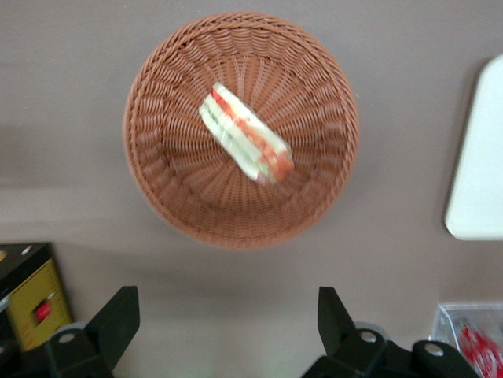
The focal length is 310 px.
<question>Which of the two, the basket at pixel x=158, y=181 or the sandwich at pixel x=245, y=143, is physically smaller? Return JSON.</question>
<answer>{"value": "sandwich"}</answer>
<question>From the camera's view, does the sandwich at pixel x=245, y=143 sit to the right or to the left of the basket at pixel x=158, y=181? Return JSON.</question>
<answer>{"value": "right"}</answer>
